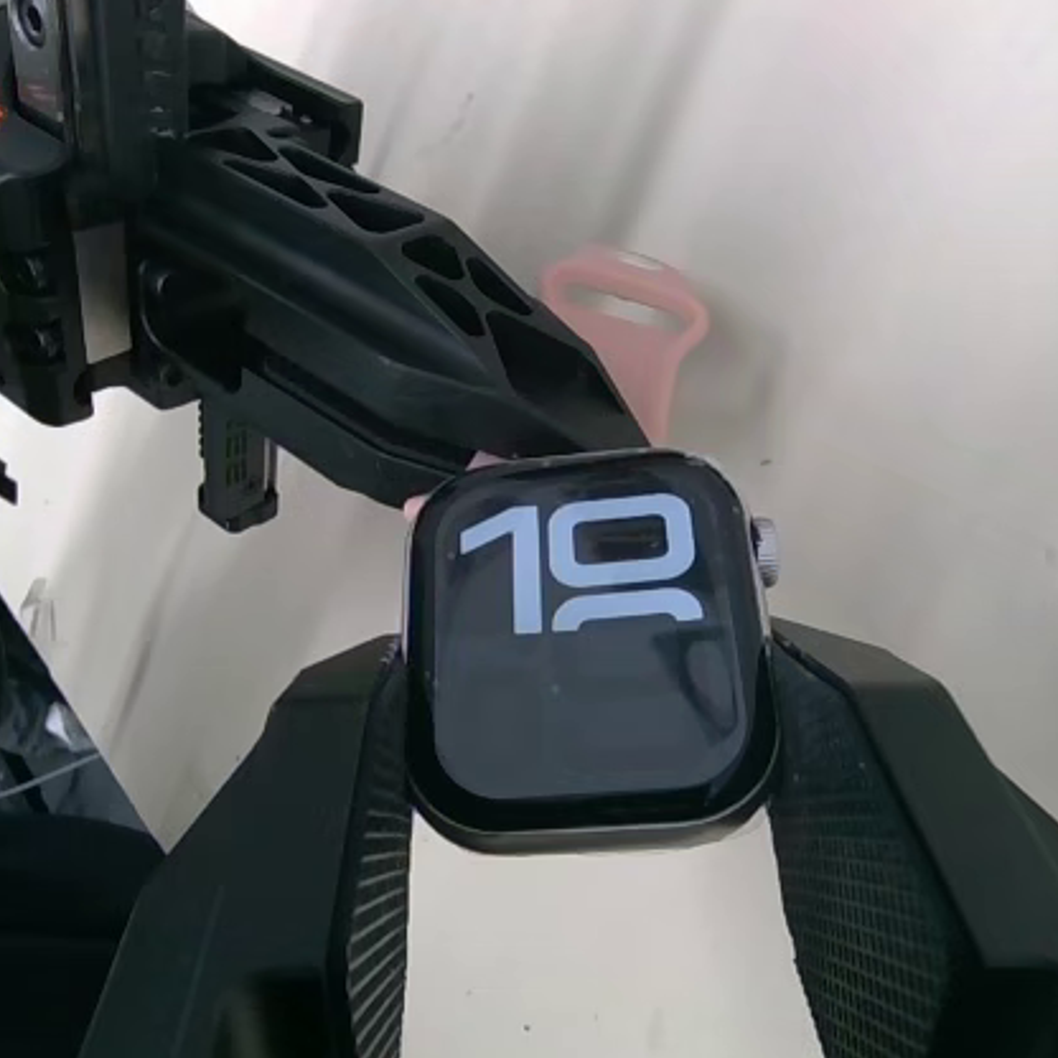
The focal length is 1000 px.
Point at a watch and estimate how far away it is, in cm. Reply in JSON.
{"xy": [593, 652], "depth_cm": 9.0}
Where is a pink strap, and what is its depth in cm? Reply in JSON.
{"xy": [629, 303], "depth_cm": 19.5}
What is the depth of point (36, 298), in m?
0.120
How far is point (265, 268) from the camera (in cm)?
11.8
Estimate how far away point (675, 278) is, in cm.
19.1
